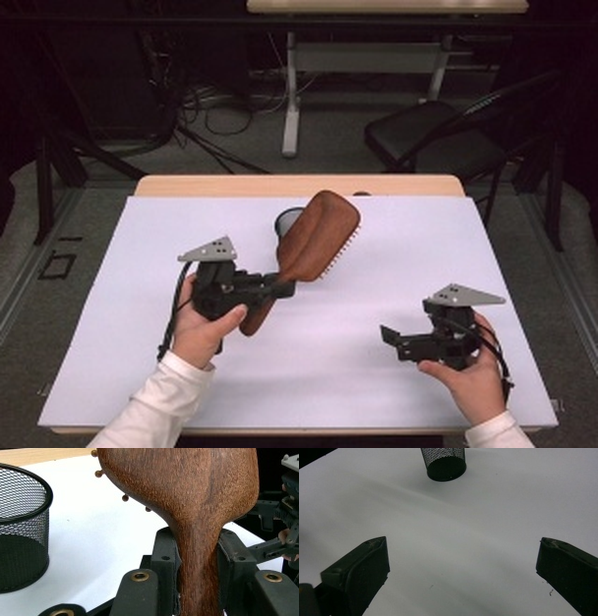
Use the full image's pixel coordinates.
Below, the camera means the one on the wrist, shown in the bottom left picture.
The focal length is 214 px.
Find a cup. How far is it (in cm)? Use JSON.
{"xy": [7, 525], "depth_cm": 16.5}
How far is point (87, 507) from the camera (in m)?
0.361
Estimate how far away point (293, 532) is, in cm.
24.0
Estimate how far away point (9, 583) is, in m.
0.212
